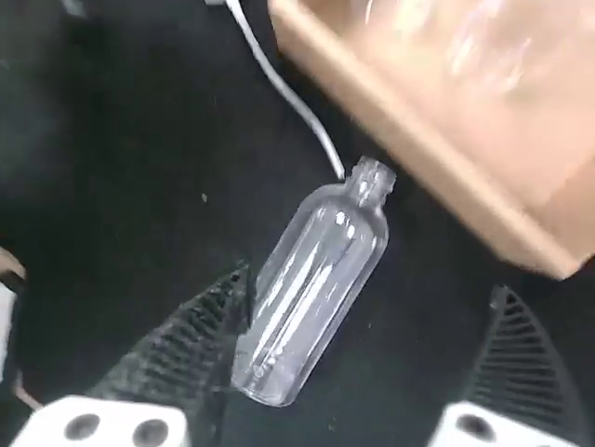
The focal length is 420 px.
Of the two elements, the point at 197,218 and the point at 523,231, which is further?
the point at 197,218

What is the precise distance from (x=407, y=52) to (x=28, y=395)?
0.26 m

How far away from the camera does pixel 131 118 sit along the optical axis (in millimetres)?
211

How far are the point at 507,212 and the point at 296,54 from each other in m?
0.11

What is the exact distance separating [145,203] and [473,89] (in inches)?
6.62

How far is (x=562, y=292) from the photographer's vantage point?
20.6cm

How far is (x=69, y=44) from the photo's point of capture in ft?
0.69

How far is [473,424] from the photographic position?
0.07 metres

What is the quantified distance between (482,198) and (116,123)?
17.2 centimetres

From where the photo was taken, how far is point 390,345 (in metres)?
0.21

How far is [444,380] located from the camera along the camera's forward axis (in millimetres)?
213

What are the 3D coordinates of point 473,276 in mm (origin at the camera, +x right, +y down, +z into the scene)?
(89, 28, 208)

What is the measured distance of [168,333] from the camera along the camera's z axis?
0.10 meters

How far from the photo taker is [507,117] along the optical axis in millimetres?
198

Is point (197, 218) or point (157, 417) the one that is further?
point (197, 218)

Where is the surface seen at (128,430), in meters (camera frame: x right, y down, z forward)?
(-0.028, 0.036, 0.073)

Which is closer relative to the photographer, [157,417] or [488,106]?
[157,417]

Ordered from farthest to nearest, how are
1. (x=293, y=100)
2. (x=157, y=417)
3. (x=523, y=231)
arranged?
(x=293, y=100), (x=523, y=231), (x=157, y=417)

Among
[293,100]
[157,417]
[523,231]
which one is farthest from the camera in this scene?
[293,100]

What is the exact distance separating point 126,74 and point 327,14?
10.2cm

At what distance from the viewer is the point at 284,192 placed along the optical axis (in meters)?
0.21

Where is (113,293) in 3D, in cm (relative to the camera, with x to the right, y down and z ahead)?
(-9.2, 3.8, 21.9)

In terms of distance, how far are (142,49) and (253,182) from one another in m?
0.08
